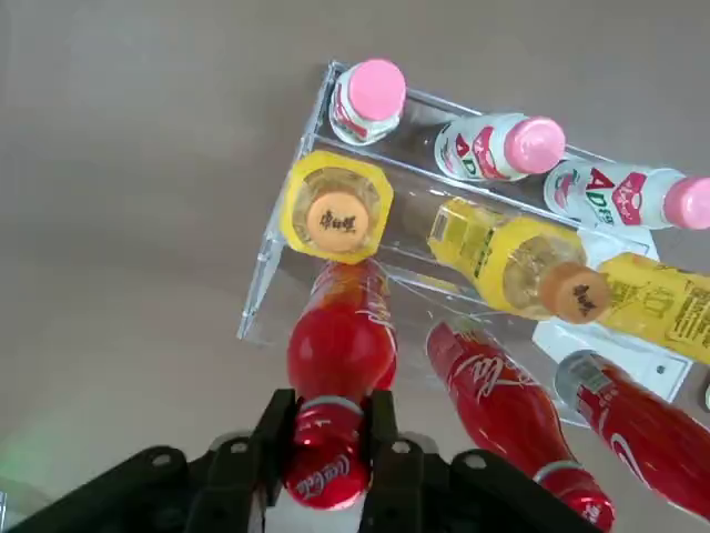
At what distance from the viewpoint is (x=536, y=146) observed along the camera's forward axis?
0.305 m

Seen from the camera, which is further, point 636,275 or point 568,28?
point 568,28

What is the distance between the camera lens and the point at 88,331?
531 mm

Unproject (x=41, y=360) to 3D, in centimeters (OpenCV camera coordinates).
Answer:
(-39.7, 11.0, 53.7)

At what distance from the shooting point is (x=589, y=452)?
24.11 inches

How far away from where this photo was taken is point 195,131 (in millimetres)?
478

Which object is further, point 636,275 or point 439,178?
point 439,178

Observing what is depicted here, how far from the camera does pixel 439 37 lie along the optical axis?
466mm

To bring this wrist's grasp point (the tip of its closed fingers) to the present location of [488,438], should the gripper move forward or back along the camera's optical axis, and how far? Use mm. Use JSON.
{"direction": "forward", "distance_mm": 73}

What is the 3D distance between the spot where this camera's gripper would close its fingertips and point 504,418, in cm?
11.2

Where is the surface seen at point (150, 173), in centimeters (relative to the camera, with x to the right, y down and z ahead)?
(-23.5, -11.2, 48.7)

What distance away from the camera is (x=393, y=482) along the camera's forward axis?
0.302 feet

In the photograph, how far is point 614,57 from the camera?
0.481 m

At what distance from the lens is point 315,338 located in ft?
0.600

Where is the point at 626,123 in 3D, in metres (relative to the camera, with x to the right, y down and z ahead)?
(0.316, -0.174, 0.500)

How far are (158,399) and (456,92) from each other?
0.528m

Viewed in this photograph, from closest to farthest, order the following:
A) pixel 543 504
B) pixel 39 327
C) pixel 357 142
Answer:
1. pixel 543 504
2. pixel 357 142
3. pixel 39 327

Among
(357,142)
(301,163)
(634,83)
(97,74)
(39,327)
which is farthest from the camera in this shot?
(39,327)

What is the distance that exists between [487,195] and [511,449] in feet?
1.148

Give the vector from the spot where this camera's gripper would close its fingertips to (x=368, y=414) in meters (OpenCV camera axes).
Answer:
(0.012, -0.003, -0.012)

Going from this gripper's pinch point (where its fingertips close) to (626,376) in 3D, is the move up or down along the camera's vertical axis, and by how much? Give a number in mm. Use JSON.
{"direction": "down", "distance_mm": 29}

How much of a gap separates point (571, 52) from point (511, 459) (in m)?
0.460

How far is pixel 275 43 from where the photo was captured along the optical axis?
46.0 cm

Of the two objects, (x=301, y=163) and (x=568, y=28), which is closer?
(x=301, y=163)

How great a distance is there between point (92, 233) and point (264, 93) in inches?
10.19

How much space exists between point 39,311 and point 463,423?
20.67 inches

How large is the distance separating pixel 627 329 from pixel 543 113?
32.5 cm
